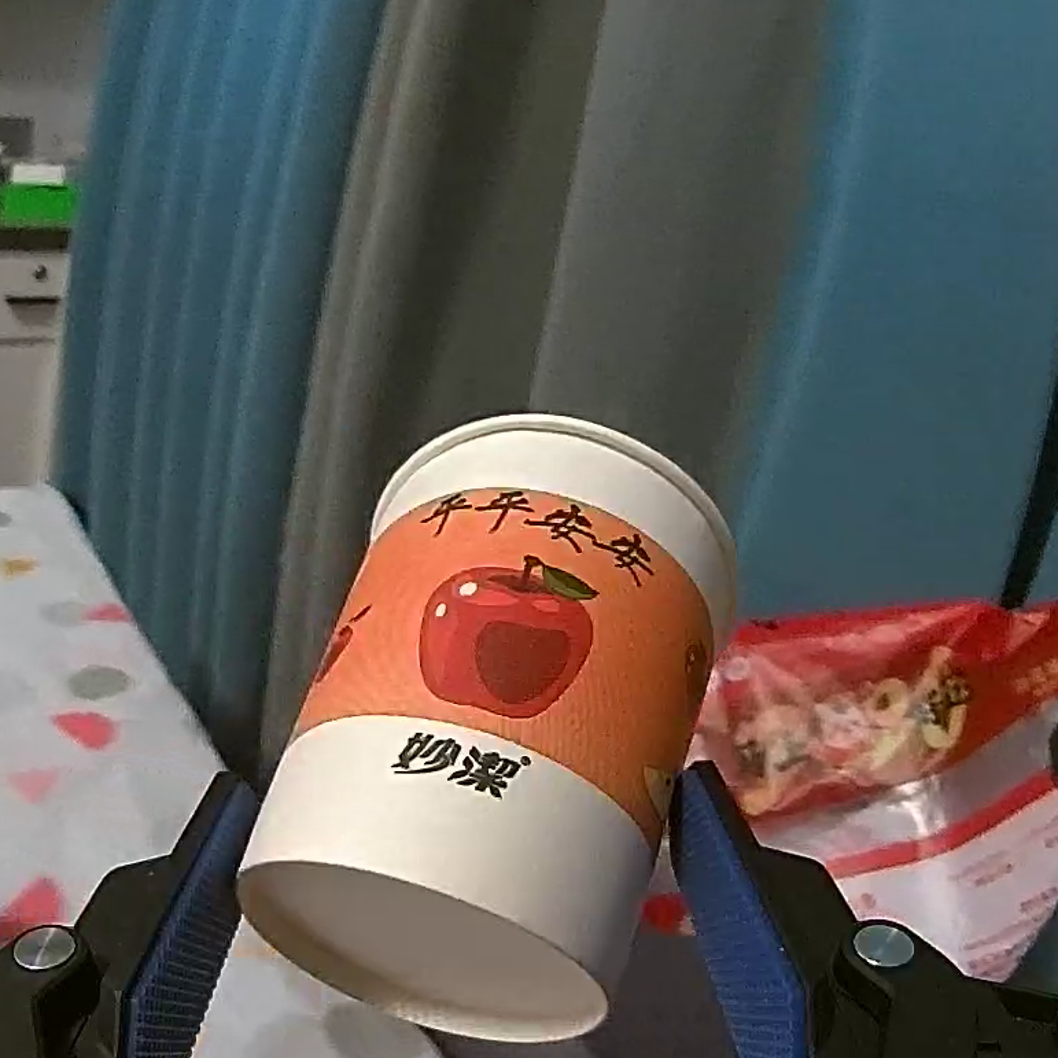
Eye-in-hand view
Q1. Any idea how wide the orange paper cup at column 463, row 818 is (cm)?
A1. 5 cm.

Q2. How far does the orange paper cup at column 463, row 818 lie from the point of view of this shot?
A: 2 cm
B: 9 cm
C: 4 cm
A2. B

